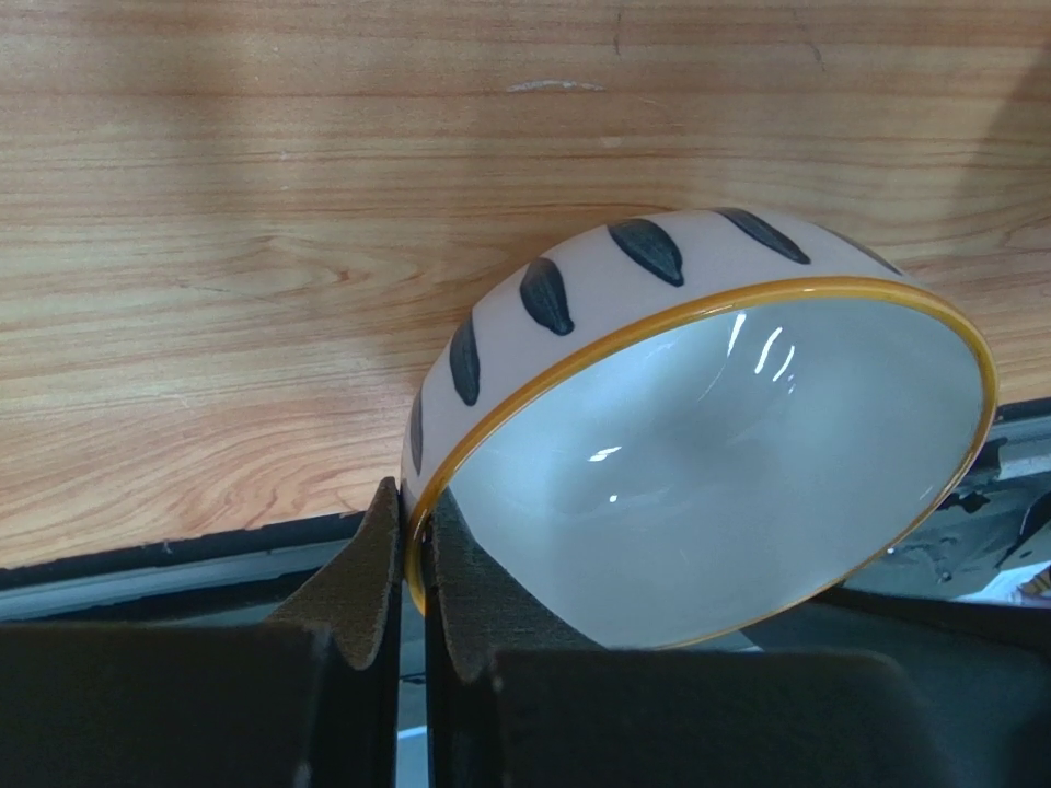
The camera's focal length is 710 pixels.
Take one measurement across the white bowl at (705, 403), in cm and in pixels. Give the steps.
Real span ≈ 10.8 cm
Opposite edges: (403, 447), (994, 407)
Span in the image = √((994 − 403)² + (447 − 407)²) = 592 px
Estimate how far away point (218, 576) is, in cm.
22.1
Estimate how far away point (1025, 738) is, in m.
0.145
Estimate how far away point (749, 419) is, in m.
0.168
